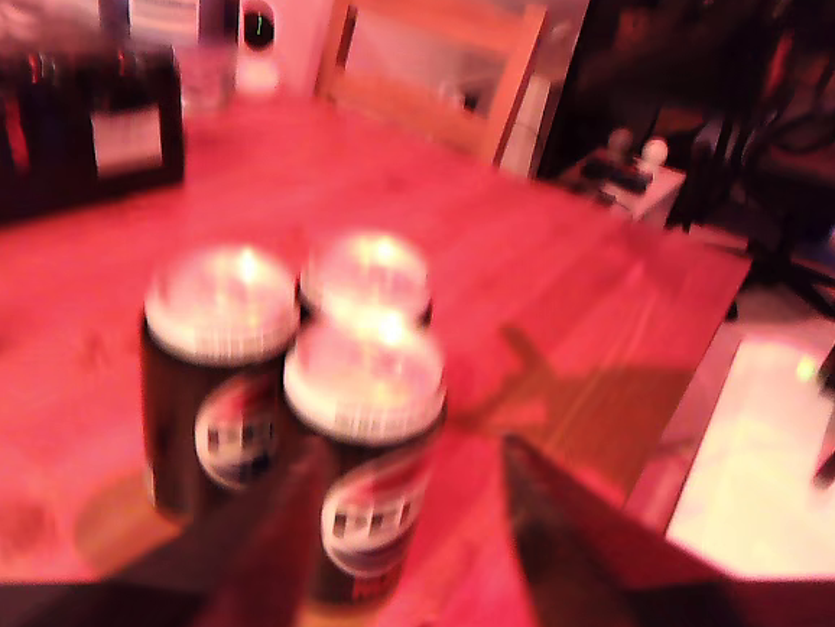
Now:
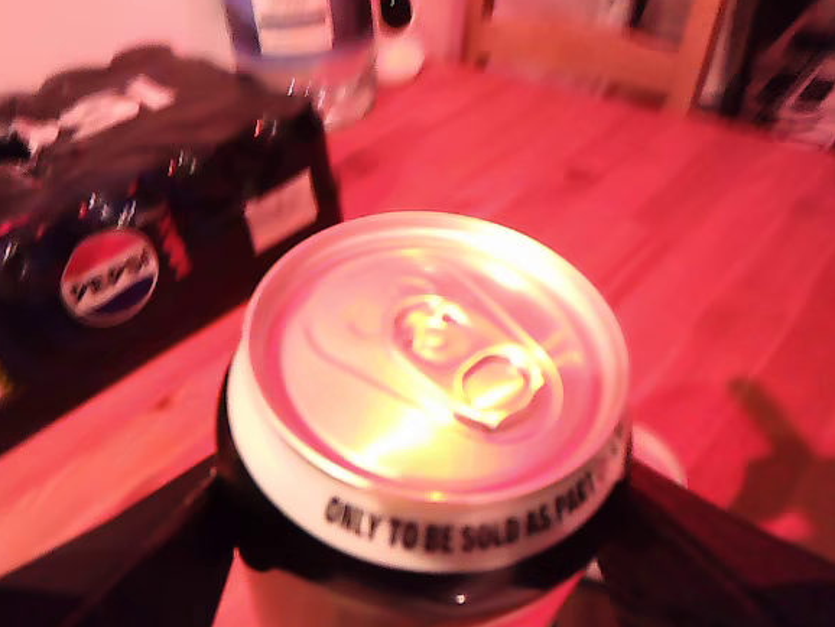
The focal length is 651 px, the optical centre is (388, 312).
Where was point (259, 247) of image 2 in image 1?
[100, 161]
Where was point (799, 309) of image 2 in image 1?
[546, 286]
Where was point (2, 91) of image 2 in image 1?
out of view
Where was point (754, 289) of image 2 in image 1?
[517, 270]
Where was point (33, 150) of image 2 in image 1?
out of view
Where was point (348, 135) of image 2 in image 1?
[201, 117]
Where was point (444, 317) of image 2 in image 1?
out of view
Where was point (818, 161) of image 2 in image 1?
[577, 205]
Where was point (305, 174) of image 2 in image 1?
[156, 110]
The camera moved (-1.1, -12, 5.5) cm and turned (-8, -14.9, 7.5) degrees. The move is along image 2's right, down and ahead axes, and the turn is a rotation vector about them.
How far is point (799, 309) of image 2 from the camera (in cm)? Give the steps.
Same point in image 1: (546, 286)
Lens distortion: small
With the camera's turn undone = (546, 286) rotated by (8, 14.9, -7.5) degrees = (735, 151)
Disparity in y = 151 - 309 = -158 px
Pixels from centre = 151 - 312 = -161 px
Depth = (focal length * move down - pixels from centre * move ahead) / disparity = (651 * (-12) - (-161) * 5.5) / (-158) = (-7812 - (-885.5)) / (-158) = -6926.5 / (-158) = 43.8 cm
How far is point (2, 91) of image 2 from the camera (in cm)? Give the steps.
Same point in image 1: out of view, so can't triangulate
Depth: about 56.9 cm
